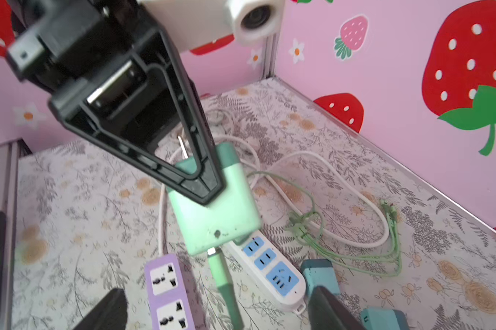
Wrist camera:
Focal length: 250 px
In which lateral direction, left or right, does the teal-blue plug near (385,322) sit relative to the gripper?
Right for the teal-blue plug near (385,322).

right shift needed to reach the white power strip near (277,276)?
yep

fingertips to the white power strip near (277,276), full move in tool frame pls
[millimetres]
You'd move 81 millimetres to the right, 199 millimetres down and 182 millimetres forward.

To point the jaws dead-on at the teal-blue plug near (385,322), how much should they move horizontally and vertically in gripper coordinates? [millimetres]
The sideways and vertical offset from the gripper's axis to the teal-blue plug near (385,322) is 206 millimetres to the right and 213 millimetres down.

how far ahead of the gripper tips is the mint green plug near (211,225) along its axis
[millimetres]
27 millimetres or so.

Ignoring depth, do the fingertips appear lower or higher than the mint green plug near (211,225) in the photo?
In the photo, the fingertips appear lower than the mint green plug near (211,225).

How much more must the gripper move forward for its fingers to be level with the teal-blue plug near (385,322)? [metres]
Roughly 0.131 metres ahead of the tips.

